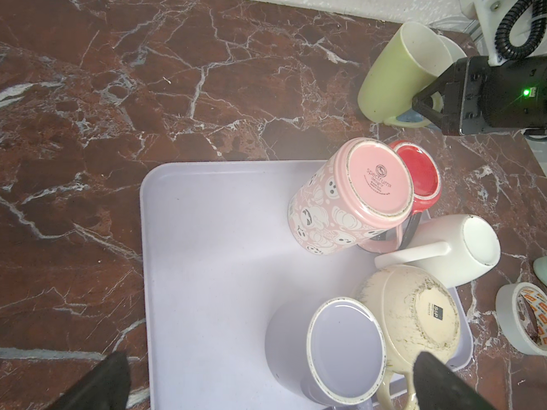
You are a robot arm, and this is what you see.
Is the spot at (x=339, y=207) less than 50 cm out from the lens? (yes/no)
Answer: yes
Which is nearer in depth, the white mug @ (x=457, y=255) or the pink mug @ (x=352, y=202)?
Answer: the pink mug
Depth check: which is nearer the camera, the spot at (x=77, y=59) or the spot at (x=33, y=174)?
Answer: the spot at (x=33, y=174)
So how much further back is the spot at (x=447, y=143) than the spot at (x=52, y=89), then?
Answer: ~19.5 cm
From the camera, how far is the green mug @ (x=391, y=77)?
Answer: ~35.6 cm
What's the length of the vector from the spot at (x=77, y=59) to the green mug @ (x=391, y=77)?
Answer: ~37.8 cm
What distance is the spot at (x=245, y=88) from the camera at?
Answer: ~39.7 cm
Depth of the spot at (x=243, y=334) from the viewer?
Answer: ~28.2 cm
